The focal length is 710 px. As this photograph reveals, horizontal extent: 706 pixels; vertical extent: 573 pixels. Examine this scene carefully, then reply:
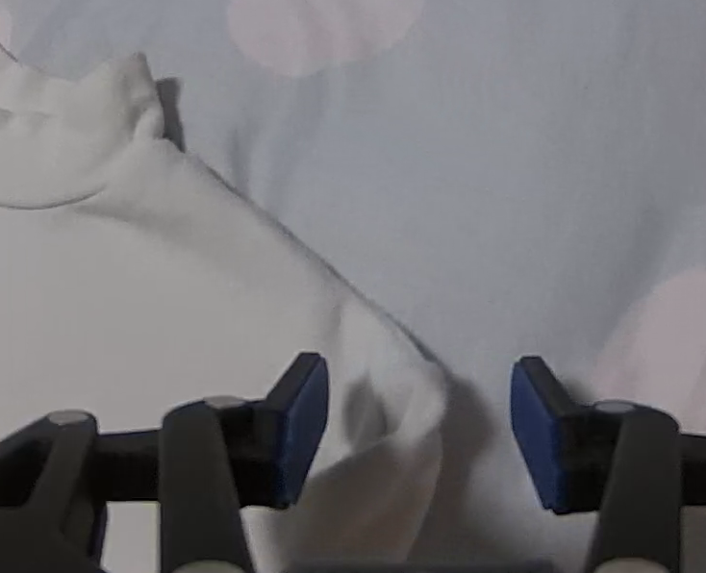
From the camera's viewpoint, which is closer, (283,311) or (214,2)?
(283,311)

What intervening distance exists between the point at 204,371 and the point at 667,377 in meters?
0.117

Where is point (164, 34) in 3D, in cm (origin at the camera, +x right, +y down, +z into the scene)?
(-6.6, -8.5, 23.1)

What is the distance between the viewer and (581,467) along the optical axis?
9.3 cm

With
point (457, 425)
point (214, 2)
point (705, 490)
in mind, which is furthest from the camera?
point (214, 2)

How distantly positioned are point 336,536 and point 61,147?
6.24 inches

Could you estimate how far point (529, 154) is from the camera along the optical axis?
0.608 ft

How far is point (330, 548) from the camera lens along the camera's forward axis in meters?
0.145

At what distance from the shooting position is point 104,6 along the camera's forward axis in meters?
0.244

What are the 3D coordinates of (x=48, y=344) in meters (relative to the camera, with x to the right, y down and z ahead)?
(-0.092, 0.019, 0.203)

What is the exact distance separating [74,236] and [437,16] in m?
0.131

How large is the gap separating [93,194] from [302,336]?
0.086 m

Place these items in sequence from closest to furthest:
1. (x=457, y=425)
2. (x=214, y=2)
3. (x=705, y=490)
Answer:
(x=705, y=490) → (x=457, y=425) → (x=214, y=2)

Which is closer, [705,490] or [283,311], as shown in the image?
[705,490]

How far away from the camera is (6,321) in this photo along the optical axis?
0.210m

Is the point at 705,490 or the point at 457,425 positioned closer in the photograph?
the point at 705,490

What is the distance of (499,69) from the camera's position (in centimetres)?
19.5

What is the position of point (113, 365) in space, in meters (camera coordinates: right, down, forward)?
(-0.068, 0.023, 0.196)

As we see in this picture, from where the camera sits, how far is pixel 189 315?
0.195 meters

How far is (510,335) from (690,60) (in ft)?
0.315

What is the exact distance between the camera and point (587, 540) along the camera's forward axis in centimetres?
15.1

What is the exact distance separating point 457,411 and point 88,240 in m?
0.122

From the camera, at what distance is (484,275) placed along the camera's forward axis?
17.8cm
